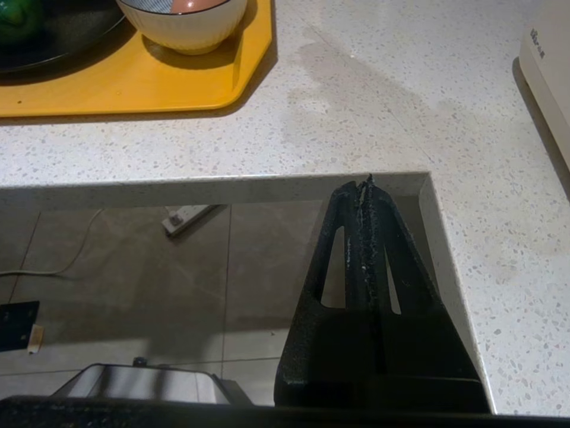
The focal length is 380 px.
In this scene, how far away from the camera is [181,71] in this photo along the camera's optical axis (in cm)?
36.5

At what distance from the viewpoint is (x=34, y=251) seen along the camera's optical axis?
138.8 cm

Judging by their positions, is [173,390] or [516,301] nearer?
[516,301]

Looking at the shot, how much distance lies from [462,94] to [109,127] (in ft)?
1.016

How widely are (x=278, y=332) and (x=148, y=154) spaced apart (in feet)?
3.191

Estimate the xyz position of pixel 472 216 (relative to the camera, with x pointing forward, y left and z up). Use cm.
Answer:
(27.6, -14.3, -0.2)

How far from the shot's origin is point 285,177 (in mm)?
304

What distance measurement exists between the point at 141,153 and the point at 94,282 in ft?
3.805

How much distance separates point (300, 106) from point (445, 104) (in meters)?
0.130

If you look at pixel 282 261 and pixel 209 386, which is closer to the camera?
pixel 209 386

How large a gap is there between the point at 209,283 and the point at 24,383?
0.582 m

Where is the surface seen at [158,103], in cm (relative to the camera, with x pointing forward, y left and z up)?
(34.2, 10.9, 9.6)

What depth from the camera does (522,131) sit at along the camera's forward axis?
0.313 metres

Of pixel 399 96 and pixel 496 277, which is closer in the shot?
pixel 496 277

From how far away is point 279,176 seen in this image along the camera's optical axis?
0.303 metres

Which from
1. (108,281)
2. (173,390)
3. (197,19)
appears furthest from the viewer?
(108,281)

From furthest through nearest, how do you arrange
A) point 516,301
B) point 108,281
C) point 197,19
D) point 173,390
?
1. point 108,281
2. point 173,390
3. point 197,19
4. point 516,301

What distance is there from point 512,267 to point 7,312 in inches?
58.41

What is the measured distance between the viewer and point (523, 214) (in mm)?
275

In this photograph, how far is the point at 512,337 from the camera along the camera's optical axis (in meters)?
0.231

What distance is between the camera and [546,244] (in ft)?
0.859

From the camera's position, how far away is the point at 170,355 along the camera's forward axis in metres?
1.183

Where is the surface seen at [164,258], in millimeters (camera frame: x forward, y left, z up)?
(1348, 410, -154)
